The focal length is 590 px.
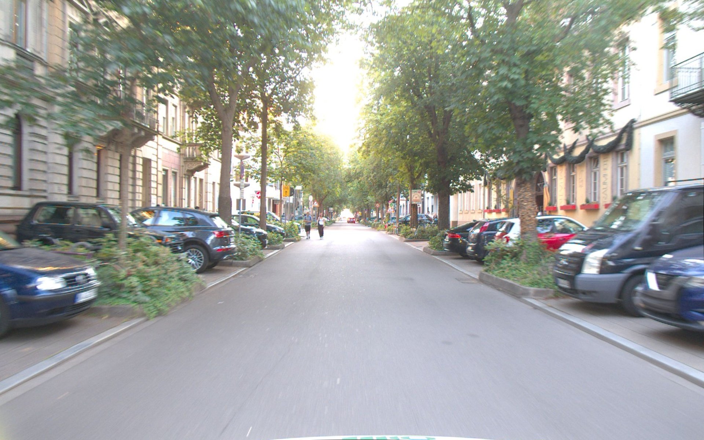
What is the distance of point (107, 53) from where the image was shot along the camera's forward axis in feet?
26.8

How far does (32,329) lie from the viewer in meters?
6.77

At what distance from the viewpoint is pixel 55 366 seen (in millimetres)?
6211

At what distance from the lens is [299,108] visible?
2514 cm

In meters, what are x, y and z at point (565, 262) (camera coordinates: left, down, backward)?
(-3.48, 0.74, -9.88)

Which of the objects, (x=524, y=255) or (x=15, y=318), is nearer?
(x=15, y=318)

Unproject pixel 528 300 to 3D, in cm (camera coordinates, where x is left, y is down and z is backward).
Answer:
(-330, 155, -1145)

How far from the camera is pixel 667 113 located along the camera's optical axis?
18.6 m

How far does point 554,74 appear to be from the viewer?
44.8ft

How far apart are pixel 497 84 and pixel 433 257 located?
1143 cm

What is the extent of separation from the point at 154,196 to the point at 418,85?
48.7 ft

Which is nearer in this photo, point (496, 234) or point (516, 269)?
point (516, 269)

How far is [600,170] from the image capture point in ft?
77.2

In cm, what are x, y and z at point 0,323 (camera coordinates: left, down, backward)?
(386, 111, -640)

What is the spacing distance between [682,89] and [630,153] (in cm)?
363

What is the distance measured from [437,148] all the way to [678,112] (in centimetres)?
909

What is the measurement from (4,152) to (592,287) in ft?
51.6

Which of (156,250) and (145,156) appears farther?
(145,156)

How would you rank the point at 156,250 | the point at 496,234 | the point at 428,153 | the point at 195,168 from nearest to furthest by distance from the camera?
the point at 156,250, the point at 496,234, the point at 428,153, the point at 195,168

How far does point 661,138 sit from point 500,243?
310 inches

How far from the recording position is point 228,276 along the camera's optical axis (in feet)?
53.4

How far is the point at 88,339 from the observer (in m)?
7.58

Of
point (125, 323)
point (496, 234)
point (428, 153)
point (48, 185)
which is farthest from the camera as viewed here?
point (428, 153)
